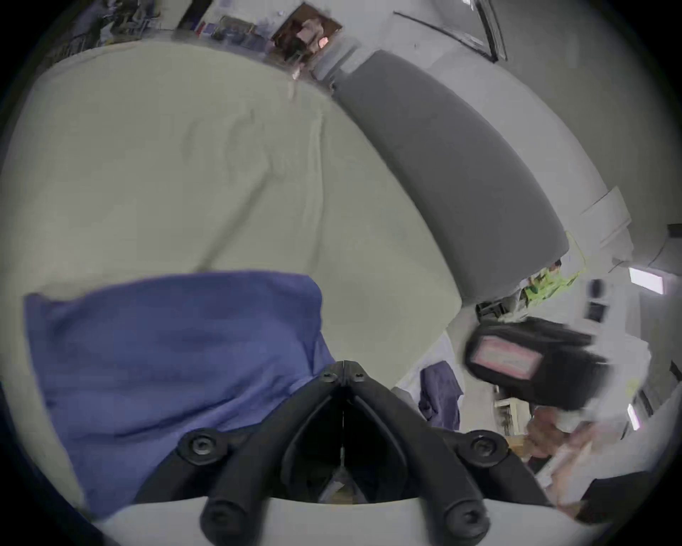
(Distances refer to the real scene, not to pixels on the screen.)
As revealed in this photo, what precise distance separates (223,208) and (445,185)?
778 mm

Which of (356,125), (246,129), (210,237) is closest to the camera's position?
(210,237)

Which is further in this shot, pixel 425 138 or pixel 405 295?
pixel 425 138

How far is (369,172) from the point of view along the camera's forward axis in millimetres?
632

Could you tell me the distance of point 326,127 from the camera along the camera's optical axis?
602 mm

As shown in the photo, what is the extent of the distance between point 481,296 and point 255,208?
77.0 cm

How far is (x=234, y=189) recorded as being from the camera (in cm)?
24.2

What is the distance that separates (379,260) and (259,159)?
0.301 metres

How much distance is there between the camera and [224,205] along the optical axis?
222 millimetres

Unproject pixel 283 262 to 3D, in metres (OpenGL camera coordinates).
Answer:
(-0.073, 0.015, -0.248)

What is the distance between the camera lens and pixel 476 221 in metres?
0.630

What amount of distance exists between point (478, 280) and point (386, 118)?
0.862 metres

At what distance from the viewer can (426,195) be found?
74.6 centimetres

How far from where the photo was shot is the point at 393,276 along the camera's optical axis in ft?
1.356

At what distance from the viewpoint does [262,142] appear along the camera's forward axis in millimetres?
328

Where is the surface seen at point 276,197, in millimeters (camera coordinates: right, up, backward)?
(-101, 117, -288)

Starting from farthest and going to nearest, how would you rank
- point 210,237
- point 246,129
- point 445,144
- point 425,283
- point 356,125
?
point 356,125 > point 445,144 > point 425,283 > point 246,129 > point 210,237

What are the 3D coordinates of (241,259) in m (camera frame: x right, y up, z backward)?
(-0.113, 0.016, -0.211)

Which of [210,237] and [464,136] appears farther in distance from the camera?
[464,136]

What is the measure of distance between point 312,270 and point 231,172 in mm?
193

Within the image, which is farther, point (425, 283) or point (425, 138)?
point (425, 138)

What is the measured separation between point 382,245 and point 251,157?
1.046ft

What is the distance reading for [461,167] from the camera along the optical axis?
0.631 metres
